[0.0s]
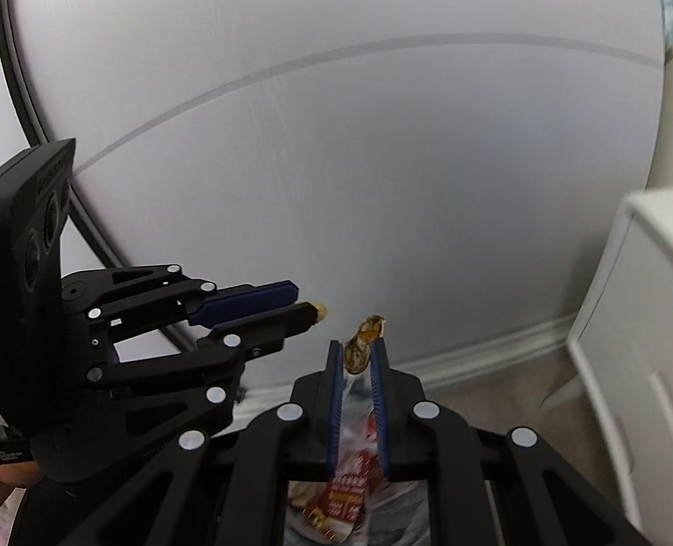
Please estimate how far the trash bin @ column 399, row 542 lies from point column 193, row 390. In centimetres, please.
31.1
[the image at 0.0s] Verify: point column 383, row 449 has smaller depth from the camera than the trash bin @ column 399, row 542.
Yes
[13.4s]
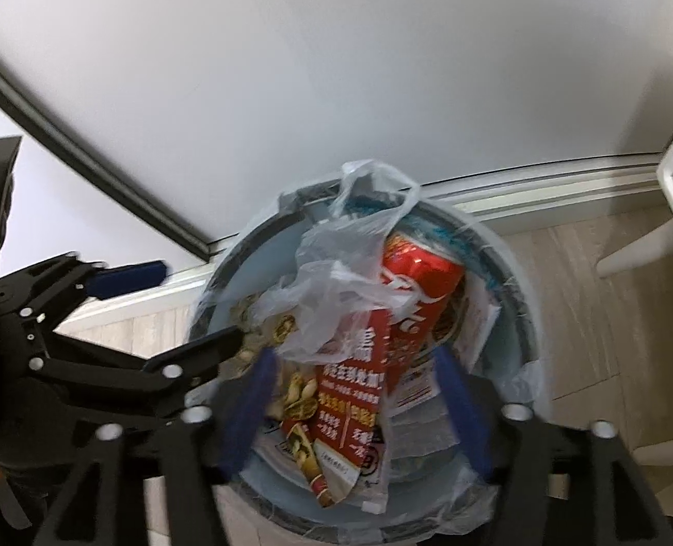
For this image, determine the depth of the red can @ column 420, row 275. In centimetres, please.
19.5
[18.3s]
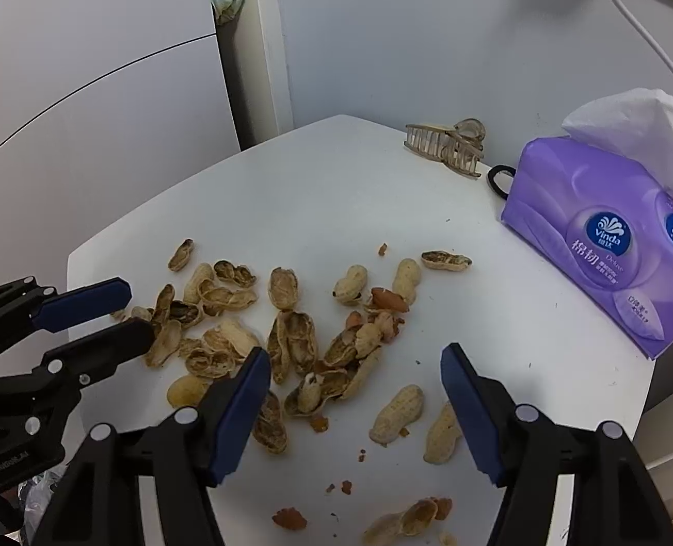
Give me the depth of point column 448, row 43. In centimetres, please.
20.8
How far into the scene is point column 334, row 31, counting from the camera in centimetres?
28.3
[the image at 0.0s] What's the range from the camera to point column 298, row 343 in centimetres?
57.1
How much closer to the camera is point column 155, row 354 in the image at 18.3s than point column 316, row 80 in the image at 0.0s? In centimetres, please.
13.6
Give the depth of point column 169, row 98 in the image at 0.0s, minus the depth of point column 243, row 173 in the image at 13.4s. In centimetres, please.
-12.1
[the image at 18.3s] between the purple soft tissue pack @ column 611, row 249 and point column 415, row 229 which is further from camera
point column 415, row 229
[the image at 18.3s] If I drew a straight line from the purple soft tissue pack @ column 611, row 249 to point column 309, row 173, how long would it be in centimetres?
22.2
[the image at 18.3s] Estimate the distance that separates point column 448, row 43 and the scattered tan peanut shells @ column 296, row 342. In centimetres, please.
26.7
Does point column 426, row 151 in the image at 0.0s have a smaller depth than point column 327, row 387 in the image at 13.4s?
No
